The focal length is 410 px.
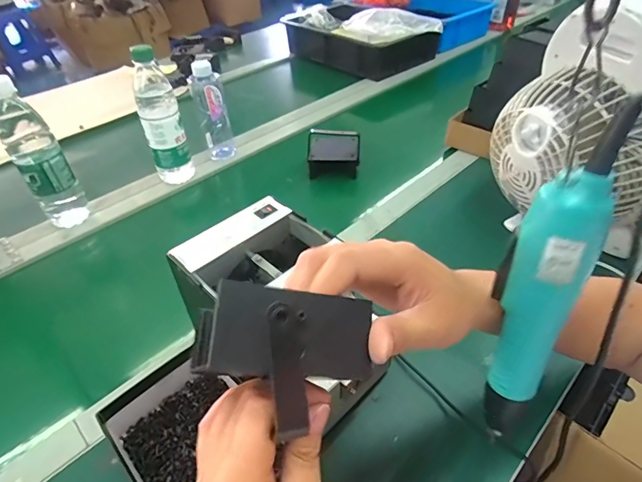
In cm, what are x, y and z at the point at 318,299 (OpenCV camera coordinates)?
(-0.1, 2.9, 20.4)

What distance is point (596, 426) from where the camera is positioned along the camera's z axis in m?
0.589

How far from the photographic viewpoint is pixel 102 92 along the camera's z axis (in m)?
0.982

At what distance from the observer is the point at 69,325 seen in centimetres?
79.2

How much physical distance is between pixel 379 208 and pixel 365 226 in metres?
0.060

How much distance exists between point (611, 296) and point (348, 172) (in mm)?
472

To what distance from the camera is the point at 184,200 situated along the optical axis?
793 millimetres

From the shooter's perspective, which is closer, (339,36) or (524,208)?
(524,208)

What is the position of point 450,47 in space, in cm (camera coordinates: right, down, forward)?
(38.9, -58.3, 124.2)

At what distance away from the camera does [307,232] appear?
1.357ft

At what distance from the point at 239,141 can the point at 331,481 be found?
2.349 ft

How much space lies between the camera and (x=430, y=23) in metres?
1.080

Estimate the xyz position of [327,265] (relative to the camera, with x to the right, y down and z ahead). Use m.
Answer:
(0.003, 0.013, 0.216)

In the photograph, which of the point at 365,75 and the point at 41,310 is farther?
the point at 365,75

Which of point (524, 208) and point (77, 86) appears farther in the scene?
point (77, 86)

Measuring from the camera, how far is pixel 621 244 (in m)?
0.550

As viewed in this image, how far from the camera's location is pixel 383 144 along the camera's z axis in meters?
1.174

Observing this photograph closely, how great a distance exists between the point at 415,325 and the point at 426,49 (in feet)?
3.595

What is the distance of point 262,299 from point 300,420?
0.183ft

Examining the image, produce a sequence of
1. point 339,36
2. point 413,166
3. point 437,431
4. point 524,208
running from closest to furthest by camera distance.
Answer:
point 437,431 < point 524,208 < point 339,36 < point 413,166

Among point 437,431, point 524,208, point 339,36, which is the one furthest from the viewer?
point 339,36

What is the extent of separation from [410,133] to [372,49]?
25.8 centimetres

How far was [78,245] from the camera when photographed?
67.8cm
